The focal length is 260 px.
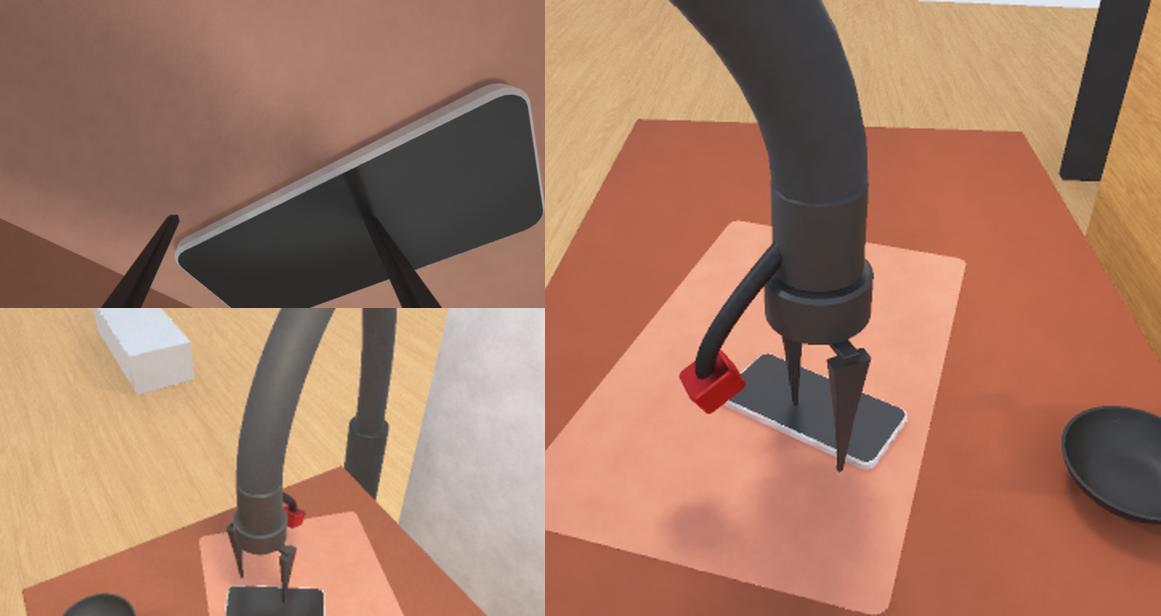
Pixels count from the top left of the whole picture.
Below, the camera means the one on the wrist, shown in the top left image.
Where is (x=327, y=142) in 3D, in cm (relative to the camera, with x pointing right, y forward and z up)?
(2.2, 10.3, 0.4)

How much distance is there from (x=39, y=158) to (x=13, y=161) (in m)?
0.011

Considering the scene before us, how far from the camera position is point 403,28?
0.083m

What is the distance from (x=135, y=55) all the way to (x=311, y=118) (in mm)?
64

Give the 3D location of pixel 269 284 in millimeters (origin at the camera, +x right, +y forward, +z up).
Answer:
(-2, 133, -67)

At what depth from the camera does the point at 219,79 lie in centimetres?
9.0

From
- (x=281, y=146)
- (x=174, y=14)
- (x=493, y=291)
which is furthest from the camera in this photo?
(x=493, y=291)

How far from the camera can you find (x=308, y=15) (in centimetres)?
8.1

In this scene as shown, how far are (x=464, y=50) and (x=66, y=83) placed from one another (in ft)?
0.445

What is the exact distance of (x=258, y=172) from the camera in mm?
109

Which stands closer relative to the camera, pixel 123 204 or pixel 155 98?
pixel 155 98

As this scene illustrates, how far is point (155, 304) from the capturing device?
15.6 centimetres

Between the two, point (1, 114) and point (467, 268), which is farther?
point (467, 268)

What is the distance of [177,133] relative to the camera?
100 millimetres

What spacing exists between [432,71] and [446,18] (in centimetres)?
1.6

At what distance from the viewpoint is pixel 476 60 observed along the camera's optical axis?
8.8 centimetres

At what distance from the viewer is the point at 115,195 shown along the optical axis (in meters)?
0.114
